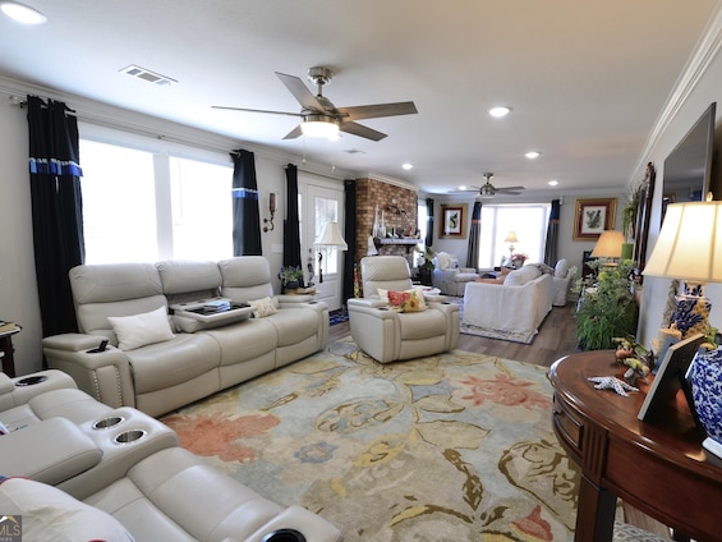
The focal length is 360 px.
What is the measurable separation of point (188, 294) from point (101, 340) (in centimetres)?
113

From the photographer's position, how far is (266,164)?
4786mm

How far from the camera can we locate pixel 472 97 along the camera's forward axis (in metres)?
2.81

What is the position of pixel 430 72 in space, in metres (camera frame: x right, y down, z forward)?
(0.45, -1.31, 2.38)

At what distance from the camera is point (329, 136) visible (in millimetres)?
2446

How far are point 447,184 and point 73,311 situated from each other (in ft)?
22.1

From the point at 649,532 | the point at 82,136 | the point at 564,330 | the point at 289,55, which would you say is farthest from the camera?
the point at 564,330

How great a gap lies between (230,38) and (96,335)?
7.49ft

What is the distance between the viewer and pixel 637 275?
3.59 meters

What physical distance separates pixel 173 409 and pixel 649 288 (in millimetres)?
4038

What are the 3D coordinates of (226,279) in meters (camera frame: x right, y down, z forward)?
(-1.45, 0.09, 3.81)

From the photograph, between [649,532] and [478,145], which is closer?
[649,532]

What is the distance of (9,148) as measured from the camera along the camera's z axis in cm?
264

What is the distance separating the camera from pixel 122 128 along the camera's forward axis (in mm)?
3292

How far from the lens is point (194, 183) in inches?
159

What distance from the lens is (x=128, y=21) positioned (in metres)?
1.81

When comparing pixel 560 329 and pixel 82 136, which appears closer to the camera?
pixel 82 136

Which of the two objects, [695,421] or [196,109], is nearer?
[695,421]

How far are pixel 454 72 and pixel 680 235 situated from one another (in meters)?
1.73

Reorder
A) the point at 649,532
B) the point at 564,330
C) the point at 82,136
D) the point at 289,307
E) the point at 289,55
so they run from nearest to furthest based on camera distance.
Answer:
the point at 649,532, the point at 289,55, the point at 82,136, the point at 289,307, the point at 564,330

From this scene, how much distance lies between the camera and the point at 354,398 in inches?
116

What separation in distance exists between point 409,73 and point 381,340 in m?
2.37

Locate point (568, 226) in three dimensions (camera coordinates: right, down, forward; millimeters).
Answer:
(4729, -1008, 8374)
